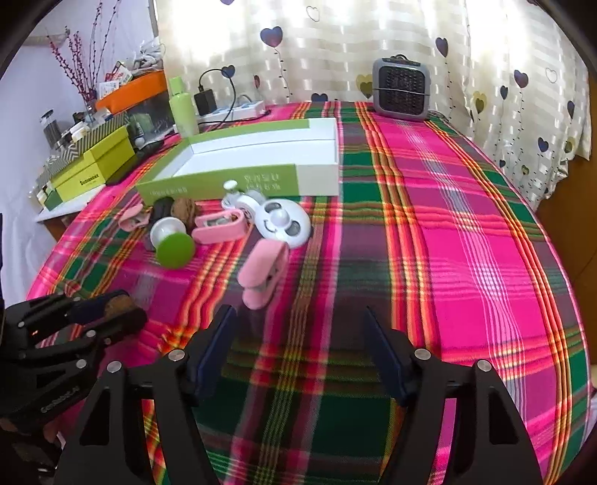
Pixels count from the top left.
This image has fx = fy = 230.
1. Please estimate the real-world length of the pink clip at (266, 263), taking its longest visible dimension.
approximately 4.6 cm
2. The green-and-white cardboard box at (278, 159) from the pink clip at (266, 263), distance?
approximately 18.8 cm
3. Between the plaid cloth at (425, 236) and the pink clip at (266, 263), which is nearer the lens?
the pink clip
